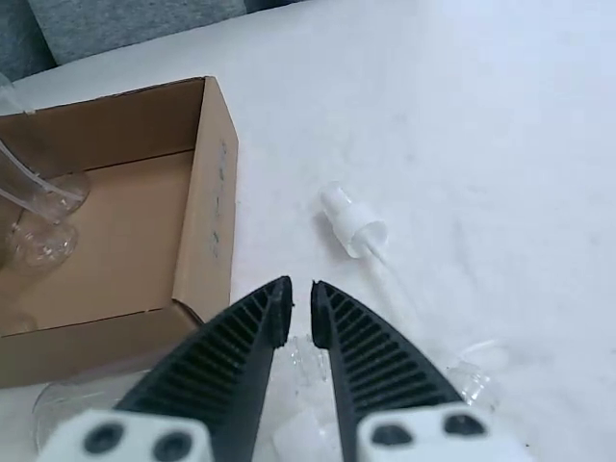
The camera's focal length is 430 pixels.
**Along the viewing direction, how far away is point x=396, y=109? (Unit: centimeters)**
Estimated at 31.8 cm.

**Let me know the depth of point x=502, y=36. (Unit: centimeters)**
Approximately 35.1 cm.

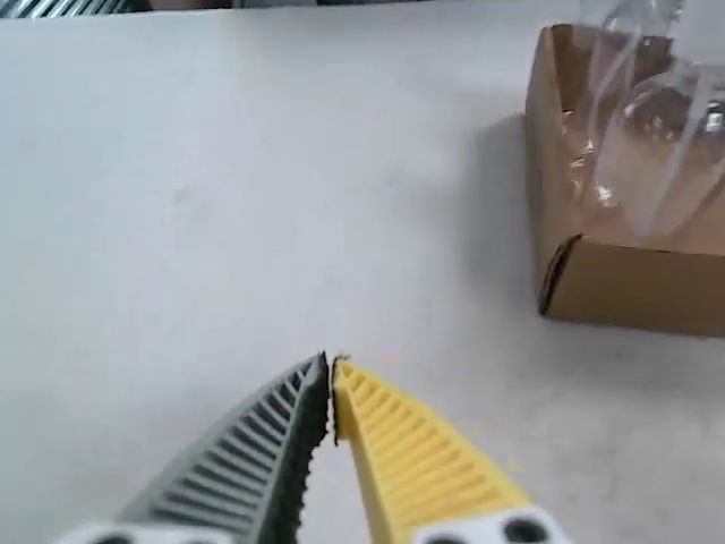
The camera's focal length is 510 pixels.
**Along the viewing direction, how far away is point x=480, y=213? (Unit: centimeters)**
Estimated at 27.3 cm.

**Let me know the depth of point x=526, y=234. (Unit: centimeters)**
Approximately 26.2 cm.

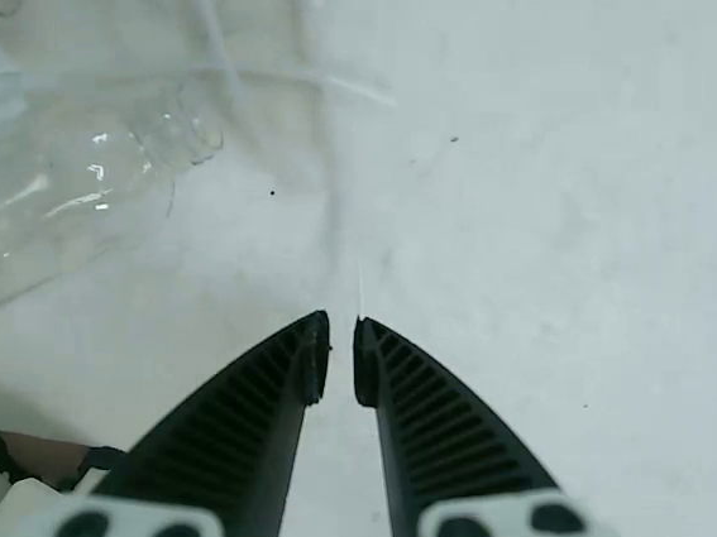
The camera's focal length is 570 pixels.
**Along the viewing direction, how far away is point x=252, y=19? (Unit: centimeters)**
Estimated at 15.1 cm.

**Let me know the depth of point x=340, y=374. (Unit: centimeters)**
Approximately 20.5 cm.

